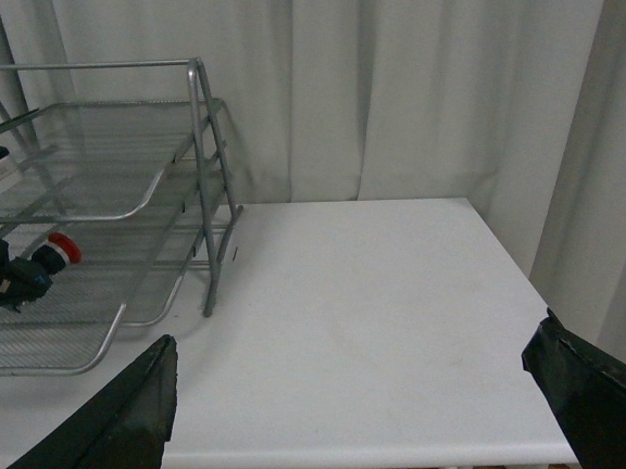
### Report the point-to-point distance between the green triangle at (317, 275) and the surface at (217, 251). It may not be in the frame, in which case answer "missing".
missing

### Point to the tabletop, then give the depth in cm. It may not be in the frame, in which case answer "missing".
(366, 299), 53.1 centimeters

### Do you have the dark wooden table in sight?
no

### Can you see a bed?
no

